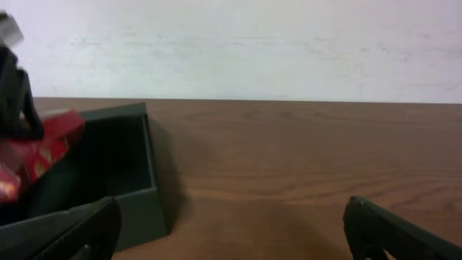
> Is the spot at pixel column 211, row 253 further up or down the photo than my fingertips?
In the photo, the spot at pixel column 211, row 253 appears further down.
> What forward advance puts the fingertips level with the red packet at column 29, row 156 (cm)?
That'd be 12.5 centimetres.
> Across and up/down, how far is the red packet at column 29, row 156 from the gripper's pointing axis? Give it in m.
The gripper should go 0.198 metres left and 0.049 metres down.
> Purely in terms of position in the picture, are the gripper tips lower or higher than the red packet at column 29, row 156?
In the picture, the gripper tips appear lower than the red packet at column 29, row 156.
